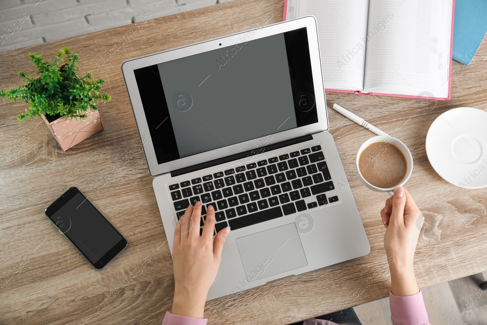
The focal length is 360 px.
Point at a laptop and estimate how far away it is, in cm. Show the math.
Position in the image: (248, 150)
Opposite edges: (196, 45), (306, 271)
Size in the image = sqrt((306 - 196)^2 + (271 - 45)^2) = 251 px
Real size: about 41.8 cm
Depth = focal length * real size / size in the image = 360 * 41.8 / 251 = 60.0 cm
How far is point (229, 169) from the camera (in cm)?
61.4
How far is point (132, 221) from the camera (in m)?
0.622
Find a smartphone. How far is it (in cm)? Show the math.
Position in the image: (86, 228)
Opposite edges: (58, 199), (114, 256)
Size in the image = sqrt((114 - 58)^2 + (256 - 199)^2) = 80 px
Real size: about 13.6 cm
Depth = focal length * real size / size in the image = 360 * 13.6 / 80 = 61.2 cm
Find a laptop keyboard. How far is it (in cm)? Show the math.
Position in the image: (259, 189)
Opposite edges: (175, 205), (331, 177)
Size in the image = sqrt((331 - 175)^2 + (205 - 177)^2) = 158 px
Real size: about 26.8 cm
Depth = focal length * real size / size in the image = 360 * 26.8 / 158 = 61.1 cm
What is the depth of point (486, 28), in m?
0.674
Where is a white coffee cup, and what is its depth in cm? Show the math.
Position in the image: (387, 141)
Opposite edges: (377, 191), (392, 136)
Size in the image = sqrt((392 - 377)^2 + (191 - 136)^2) = 57 px
Real size: about 9.3 cm
Depth = focal length * real size / size in the image = 360 * 9.3 / 57 = 58.7 cm
